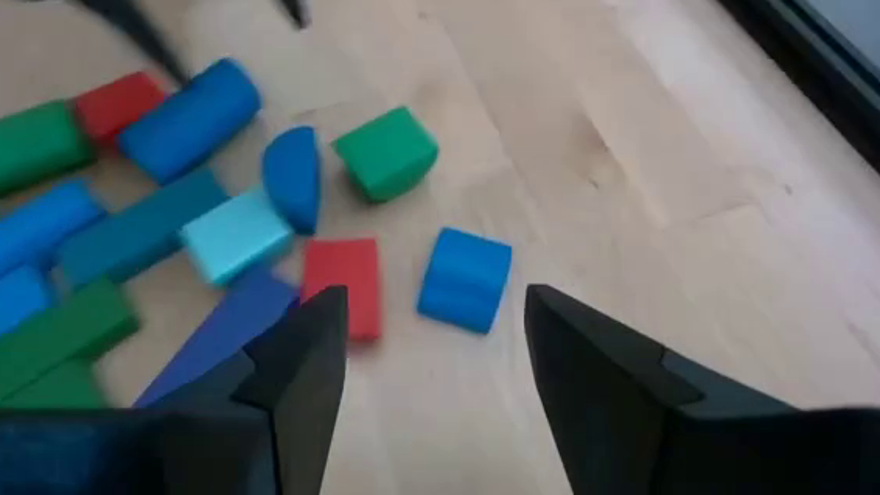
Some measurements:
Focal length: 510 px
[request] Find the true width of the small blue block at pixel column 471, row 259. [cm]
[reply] 2.8 cm, roughly.
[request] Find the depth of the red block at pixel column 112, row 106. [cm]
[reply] Roughly 23.2 cm.
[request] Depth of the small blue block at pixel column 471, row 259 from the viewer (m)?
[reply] Roughly 0.193 m.
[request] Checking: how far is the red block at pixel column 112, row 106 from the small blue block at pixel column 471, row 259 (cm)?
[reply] 17.7 cm or so.
